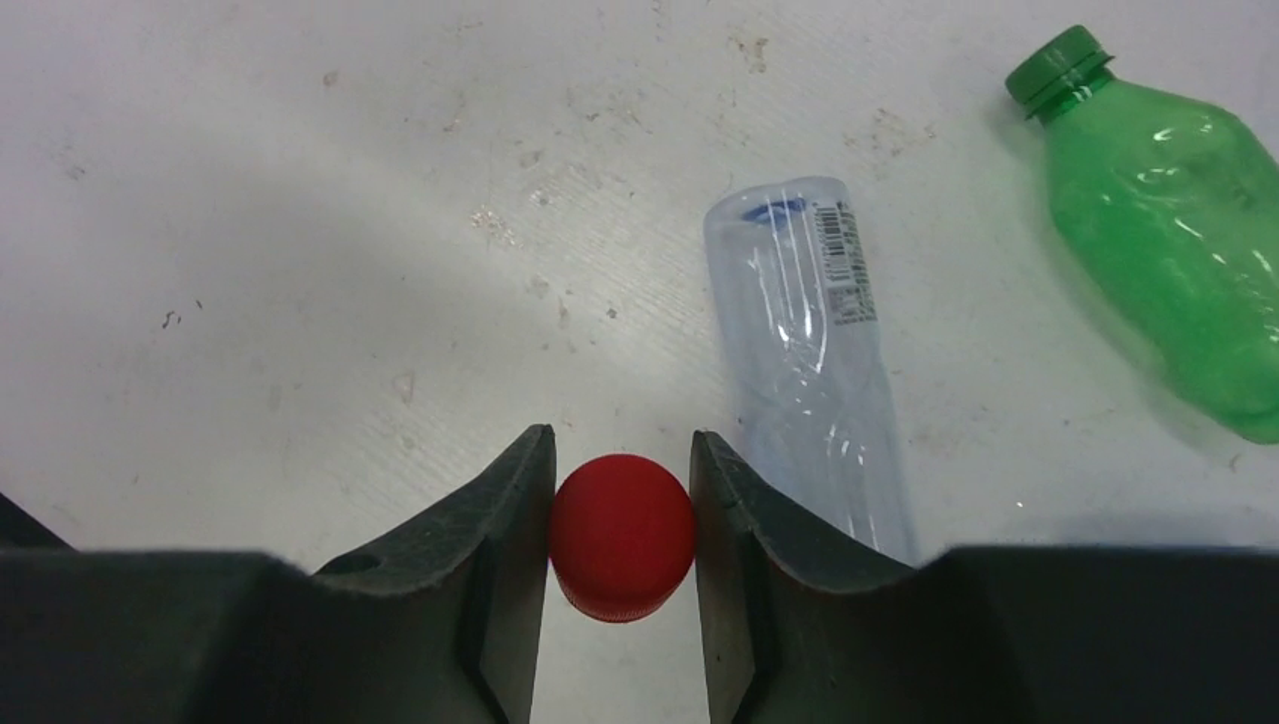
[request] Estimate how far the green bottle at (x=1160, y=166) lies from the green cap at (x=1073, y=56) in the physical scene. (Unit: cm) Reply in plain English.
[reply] roughly 4.9 cm
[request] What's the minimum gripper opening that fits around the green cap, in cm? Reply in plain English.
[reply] Around 1.8 cm across.
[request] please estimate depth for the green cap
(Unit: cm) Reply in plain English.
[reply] About 23.1 cm from the camera.
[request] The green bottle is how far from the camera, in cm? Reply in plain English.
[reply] 22.0 cm, roughly.
